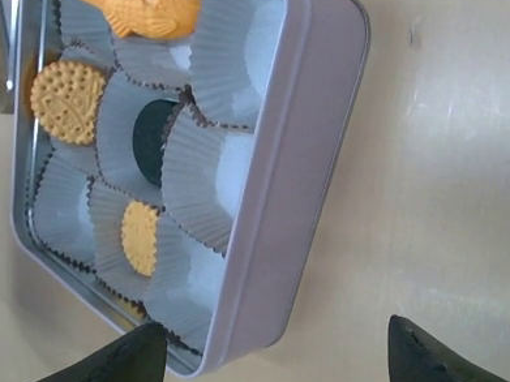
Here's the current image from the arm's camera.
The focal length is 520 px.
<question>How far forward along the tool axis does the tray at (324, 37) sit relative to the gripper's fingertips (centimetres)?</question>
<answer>11.1cm</answer>
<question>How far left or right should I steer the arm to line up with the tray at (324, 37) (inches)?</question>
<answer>Right 0.7in</answer>
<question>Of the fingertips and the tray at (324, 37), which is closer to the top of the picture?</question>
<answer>The tray at (324, 37)</answer>
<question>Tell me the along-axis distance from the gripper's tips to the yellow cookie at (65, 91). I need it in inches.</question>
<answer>7.3in</answer>
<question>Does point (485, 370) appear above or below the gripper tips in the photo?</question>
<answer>Below</answer>
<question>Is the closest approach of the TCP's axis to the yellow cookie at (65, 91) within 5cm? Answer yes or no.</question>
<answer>No</answer>
